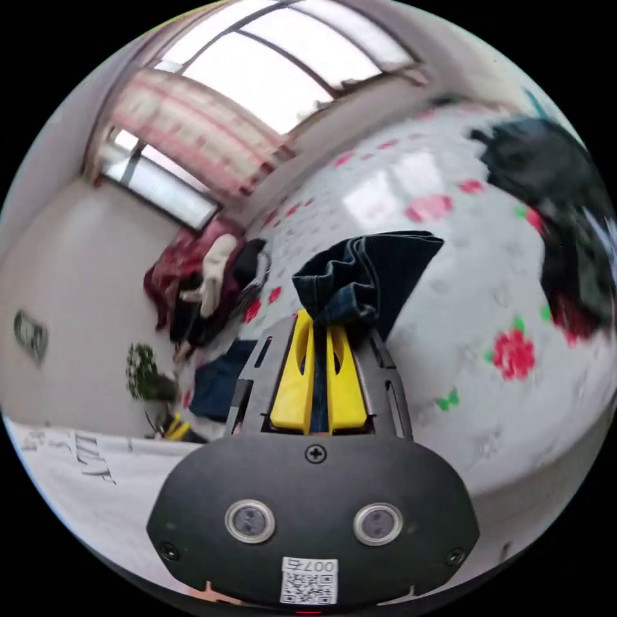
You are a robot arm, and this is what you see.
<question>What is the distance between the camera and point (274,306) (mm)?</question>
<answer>648 mm from the camera.</answer>
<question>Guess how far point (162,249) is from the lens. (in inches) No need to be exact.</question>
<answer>57 in, roughly.</answer>
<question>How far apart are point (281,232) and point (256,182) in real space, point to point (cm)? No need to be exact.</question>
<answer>Estimated: 89 cm.</answer>
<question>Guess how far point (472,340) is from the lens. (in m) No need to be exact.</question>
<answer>That's 0.21 m.</answer>
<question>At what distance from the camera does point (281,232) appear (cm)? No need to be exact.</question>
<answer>Roughly 100 cm.</answer>
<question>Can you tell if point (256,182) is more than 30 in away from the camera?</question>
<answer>Yes</answer>
